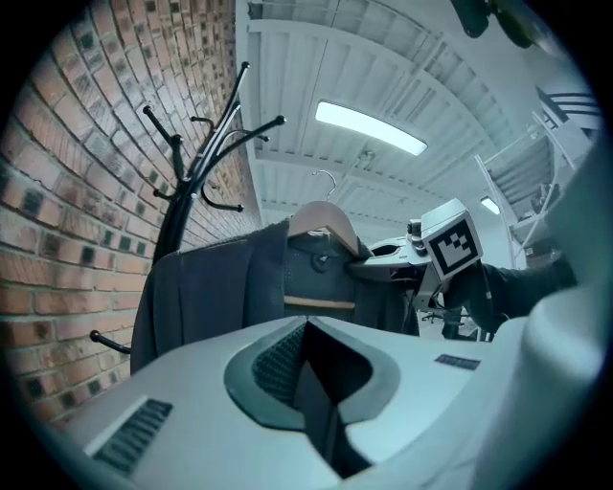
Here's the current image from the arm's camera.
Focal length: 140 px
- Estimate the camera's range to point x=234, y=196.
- ~123.3 cm.
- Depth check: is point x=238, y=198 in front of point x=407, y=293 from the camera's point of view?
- Nope.
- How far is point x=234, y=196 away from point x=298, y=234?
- ~130.1 cm.
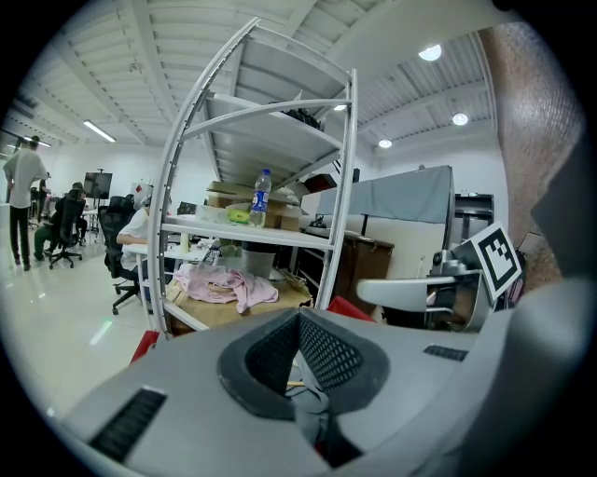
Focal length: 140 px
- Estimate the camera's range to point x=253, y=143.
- ~65.1 cm.
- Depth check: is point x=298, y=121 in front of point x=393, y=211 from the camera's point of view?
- Yep.
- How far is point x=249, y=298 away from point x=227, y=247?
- ~126.3 cm.
